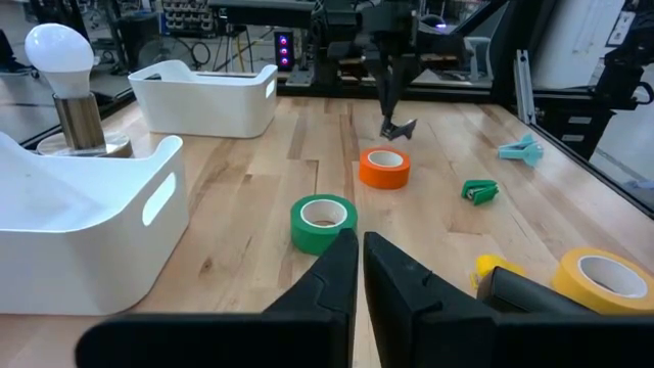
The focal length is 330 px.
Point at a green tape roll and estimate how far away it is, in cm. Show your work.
Location: (323, 213)
Edges: (291, 239), (347, 201)
Apparent span = √((347 − 291)² + (239 − 201)²) = 68 px
Actual span ≈ 6.4 cm
Depth = focal length × actual span / apparent span = 330 × 6.4 / 68 = 31.1 cm
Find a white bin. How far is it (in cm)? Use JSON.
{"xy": [59, 192], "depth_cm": 31.2}
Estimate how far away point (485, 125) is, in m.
0.584
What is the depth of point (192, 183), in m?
0.383
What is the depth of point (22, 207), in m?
0.307
